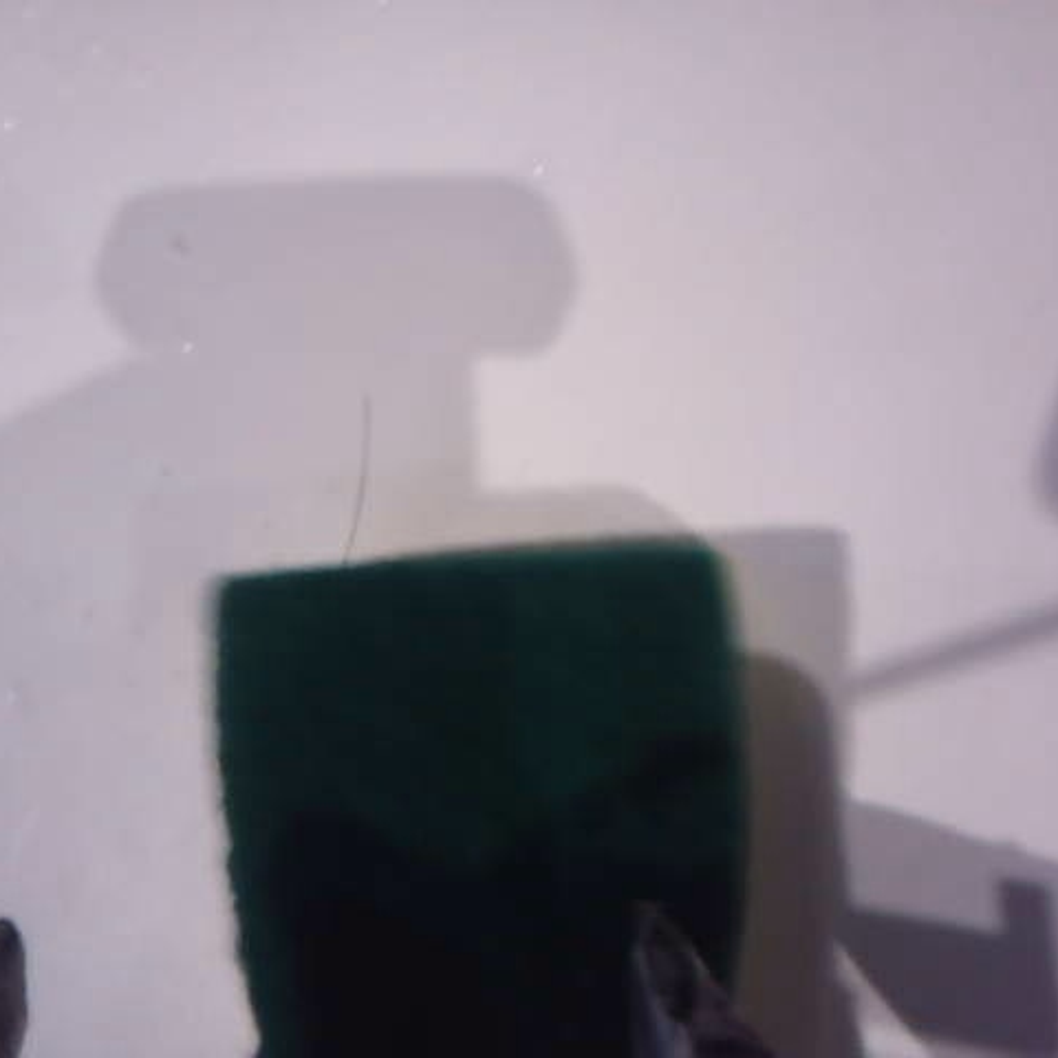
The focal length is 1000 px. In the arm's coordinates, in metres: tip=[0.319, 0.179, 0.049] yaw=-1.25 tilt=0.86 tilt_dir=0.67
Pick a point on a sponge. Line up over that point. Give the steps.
Sponge: at (477, 730)
Where the gripper would land: (462, 882)
Error right in the image ≈ 0.002 m
Error up in the image ≈ 0.018 m
Image right, in the arm's axes = (cos(yaw), sin(yaw)) = (cos(-1.25), sin(-1.25)) = (0.315, -0.949)
Image up, in the arm's axes = (-sin(yaw), cos(yaw)) = (0.949, 0.315)
Move = error right × image right + error up × image up = 0.002 × (0.315, -0.949) + 0.018 × (0.949, 0.315) = (0.018, 0.004) m
Target = tip + move = (0.319, 0.179) + (0.018, 0.004) = (0.337, 0.183) m
Distance to move = √(0.018² + 0.004²) = 0.018 m
Already lined up (within 0.02 m)? 0.018 < 0.02, so yes
